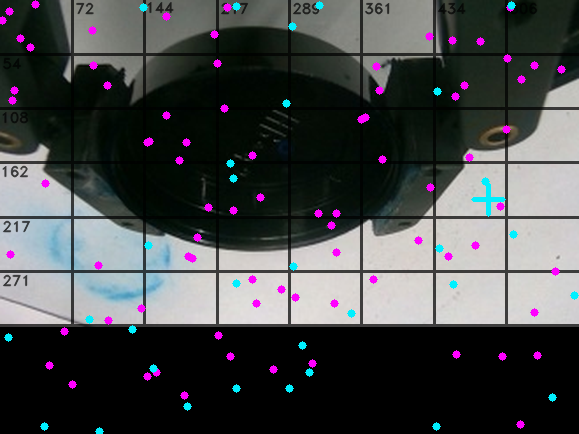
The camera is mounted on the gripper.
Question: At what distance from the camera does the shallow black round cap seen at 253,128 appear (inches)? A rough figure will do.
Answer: 4 inches

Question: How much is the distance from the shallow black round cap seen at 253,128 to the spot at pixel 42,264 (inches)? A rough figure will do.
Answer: 5 inches

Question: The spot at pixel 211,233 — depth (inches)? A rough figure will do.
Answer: 4 inches

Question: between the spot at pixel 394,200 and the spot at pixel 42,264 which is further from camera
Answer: the spot at pixel 42,264

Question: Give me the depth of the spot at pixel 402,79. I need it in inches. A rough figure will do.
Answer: 3 inches

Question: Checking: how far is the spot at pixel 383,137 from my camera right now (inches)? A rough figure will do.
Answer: 3 inches

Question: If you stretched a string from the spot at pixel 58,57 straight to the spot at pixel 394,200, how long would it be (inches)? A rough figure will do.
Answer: 3 inches

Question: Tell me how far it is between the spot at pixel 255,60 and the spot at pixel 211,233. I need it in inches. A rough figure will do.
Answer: 2 inches

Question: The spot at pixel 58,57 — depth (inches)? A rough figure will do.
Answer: 3 inches

